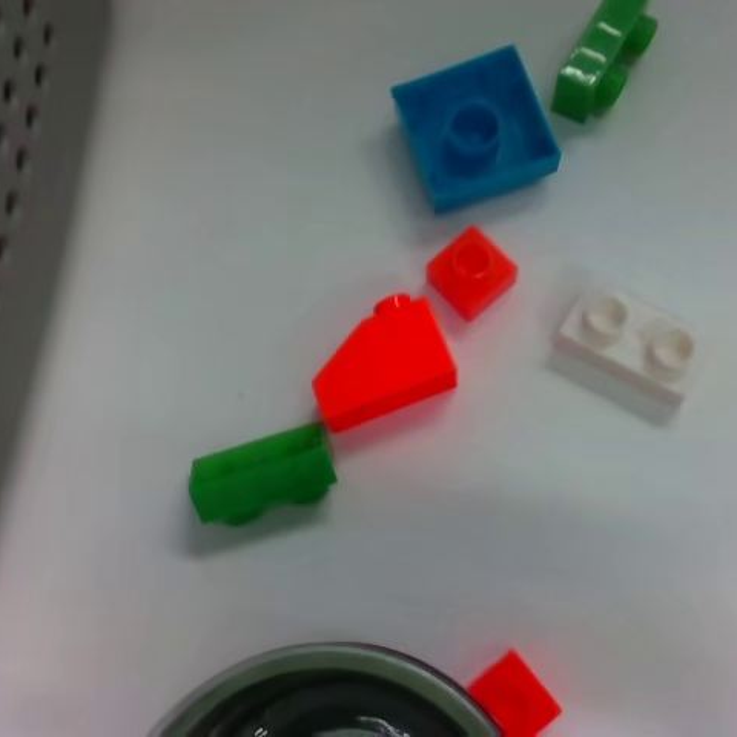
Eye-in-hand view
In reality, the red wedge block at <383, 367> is 0.9 in wide.
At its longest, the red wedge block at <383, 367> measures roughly 1.2 in.
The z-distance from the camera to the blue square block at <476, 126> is 8.9 in.
